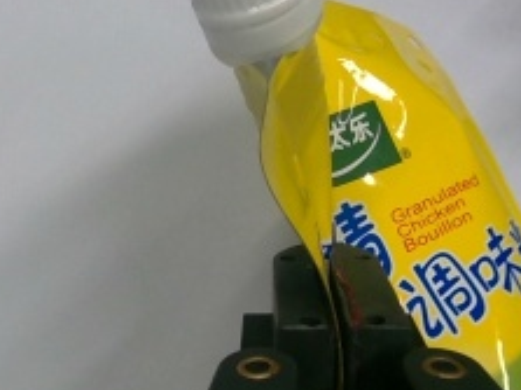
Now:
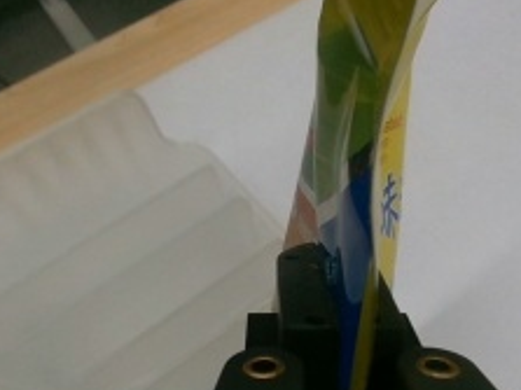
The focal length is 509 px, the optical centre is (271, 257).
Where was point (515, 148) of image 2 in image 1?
[9, 204]
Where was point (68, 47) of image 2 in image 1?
out of view
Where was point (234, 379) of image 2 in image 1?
on the gripper
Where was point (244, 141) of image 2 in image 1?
out of view
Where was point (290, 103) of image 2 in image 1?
out of view
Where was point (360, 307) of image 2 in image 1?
on the gripper
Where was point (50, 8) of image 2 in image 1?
out of view
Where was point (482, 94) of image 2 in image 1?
out of view
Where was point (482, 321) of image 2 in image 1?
out of view
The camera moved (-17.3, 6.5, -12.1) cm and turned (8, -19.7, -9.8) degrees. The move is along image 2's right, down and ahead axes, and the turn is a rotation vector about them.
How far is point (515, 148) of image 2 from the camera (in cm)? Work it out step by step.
In image 1: (9, 204)
Lens distortion: small
With the camera's turn undone = (9, 204) rotated by (-8, 19.7, 9.8) degrees = (210, 252)
Disparity in x = 210 - 515 = -305 px
Pixels from centre = 210 - 271 = -61 px
Depth = (focal length * move right - pixels from centre * move ahead) / disparity = (509 * (-17.3) - (-61) * (-12.1)) / (-305) = (-8805.7 - 738.1) / (-305) = -9543.8 / (-305) = 31.3 cm
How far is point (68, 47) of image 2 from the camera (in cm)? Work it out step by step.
In image 1: out of view, so can't triangulate
Depth: about 142.8 cm
